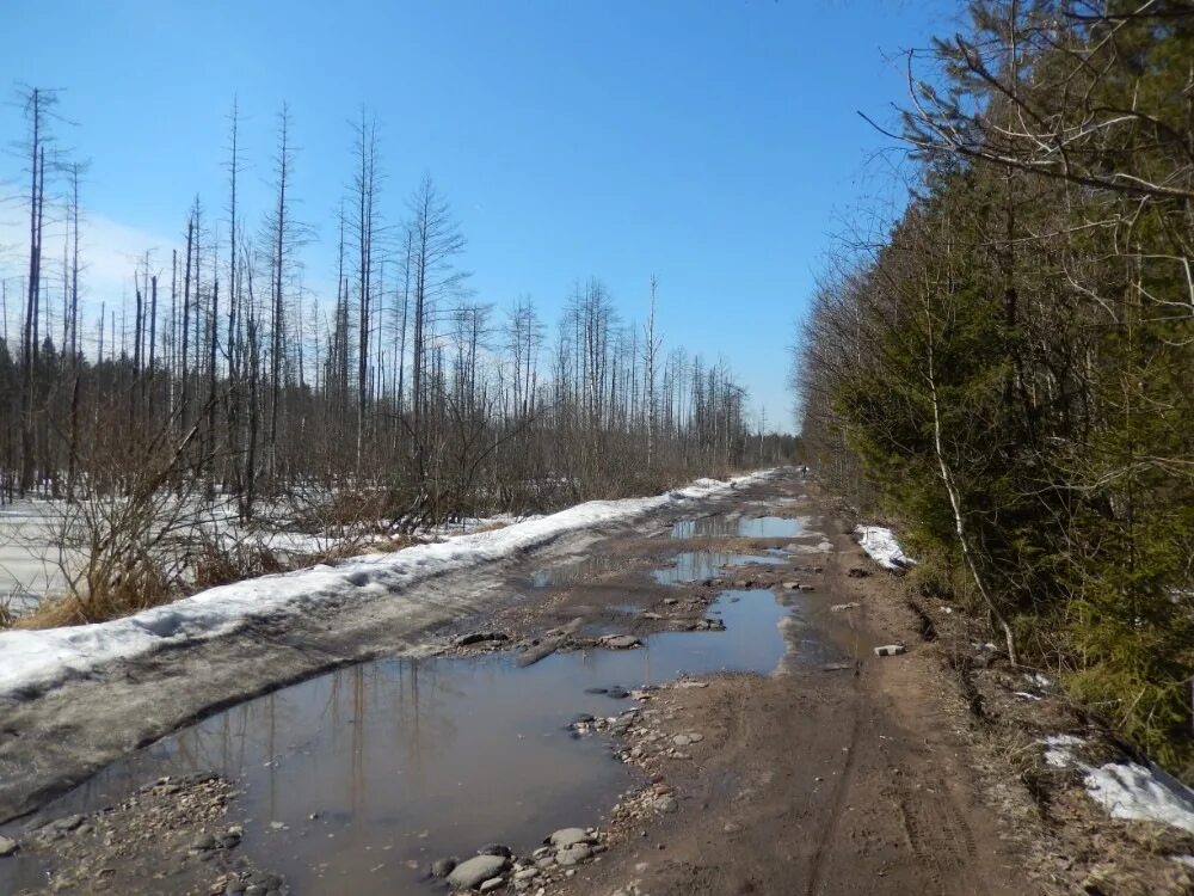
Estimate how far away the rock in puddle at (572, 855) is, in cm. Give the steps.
Edges: (556, 861), (593, 848)
Real size ≈ 19.9 cm
Apparent size = √((593 - 556)² + (861 - 848)²) = 39 px
Focal length ≈ 790 px
Depth = focal length × real size / apparent size = 790 × 19.9 / 39 = 403.1 cm
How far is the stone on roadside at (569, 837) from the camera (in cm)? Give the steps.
Edges: (549, 842), (588, 831)
Real size ≈ 21.3 cm
Apparent size = √((588 - 549)² + (842 - 831)²) = 41 px
Depth = focal length × real size / apparent size = 790 × 21.3 / 41 = 410.4 cm
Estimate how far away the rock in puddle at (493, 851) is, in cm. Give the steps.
Edges: (480, 849), (513, 855)
Real size ≈ 17.4 cm
Apparent size = √((513 - 480)² + (855 - 849)²) = 34 px
Depth = focal length × real size / apparent size = 790 × 17.4 / 34 = 404.3 cm
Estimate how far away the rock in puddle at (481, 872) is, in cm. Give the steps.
Edges: (447, 885), (506, 857)
Real size ≈ 31.9 cm
Apparent size = √((506 - 447)² + (885 - 857)²) = 65 px
Depth = focal length × real size / apparent size = 790 × 31.9 / 65 = 387.7 cm
